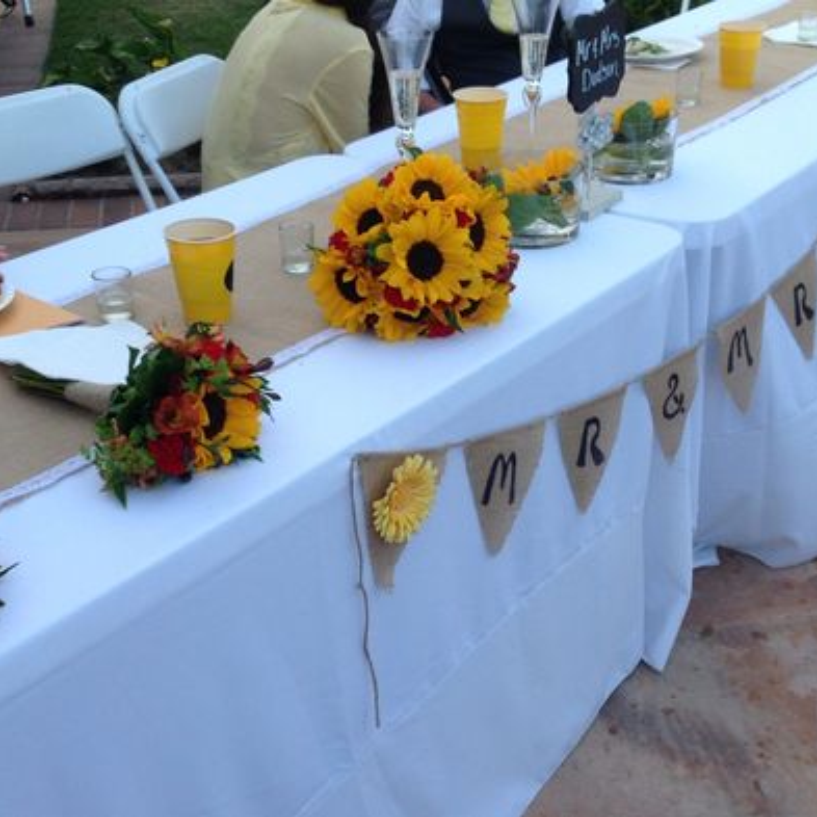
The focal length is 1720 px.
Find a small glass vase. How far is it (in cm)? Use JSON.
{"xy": [639, 159], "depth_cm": 253.7}
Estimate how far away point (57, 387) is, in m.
1.91
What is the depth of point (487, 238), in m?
2.00
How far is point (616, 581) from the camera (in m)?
2.48
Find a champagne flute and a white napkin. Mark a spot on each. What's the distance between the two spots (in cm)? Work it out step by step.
Champagne flute: at (404, 77), depth ≈ 236.6 cm
White napkin: at (73, 352), depth ≈ 196.7 cm
Gap across the image ≈ 54.5 cm
Depth gap = 236.6 − 196.7 = 39.9 cm
Straight-line distance = √(gap across the image² + depth gap²) = √(54.5² + 39.9²) = 67.5 cm
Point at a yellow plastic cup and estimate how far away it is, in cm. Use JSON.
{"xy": [202, 267], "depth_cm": 203.5}
